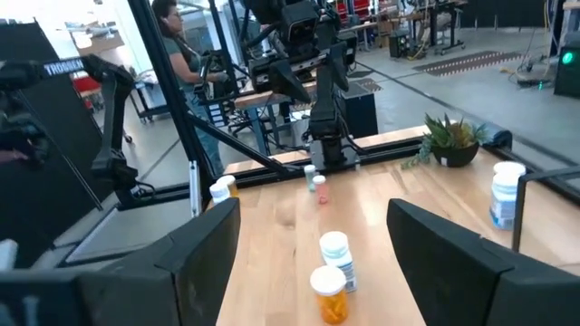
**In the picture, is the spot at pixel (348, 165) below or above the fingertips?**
above

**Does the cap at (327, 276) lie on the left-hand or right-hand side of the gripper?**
right

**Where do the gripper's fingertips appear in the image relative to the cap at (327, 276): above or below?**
above

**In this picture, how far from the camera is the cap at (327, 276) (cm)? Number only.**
38.9

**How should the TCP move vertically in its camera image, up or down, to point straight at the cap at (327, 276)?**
down

